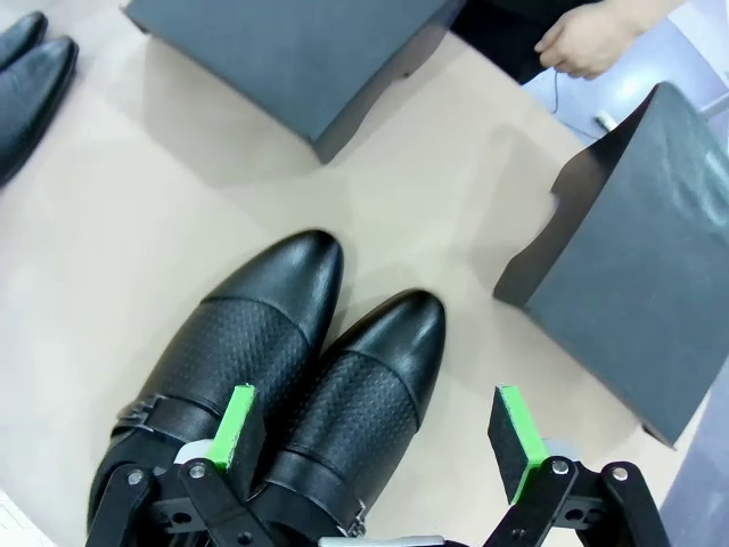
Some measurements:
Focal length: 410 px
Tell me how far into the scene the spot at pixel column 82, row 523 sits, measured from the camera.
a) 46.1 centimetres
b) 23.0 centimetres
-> b
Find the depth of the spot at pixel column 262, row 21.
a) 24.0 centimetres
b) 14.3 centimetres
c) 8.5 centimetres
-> a
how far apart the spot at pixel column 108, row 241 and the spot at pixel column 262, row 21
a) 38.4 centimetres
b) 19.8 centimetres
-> b
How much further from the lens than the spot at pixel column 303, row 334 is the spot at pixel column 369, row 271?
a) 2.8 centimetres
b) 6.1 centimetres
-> b
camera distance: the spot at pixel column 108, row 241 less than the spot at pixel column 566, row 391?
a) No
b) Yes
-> b
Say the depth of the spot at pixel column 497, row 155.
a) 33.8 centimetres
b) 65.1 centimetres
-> a
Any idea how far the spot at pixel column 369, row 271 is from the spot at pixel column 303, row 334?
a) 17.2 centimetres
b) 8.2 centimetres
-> b
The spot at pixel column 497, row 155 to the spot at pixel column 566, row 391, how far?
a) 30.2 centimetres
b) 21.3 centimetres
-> b
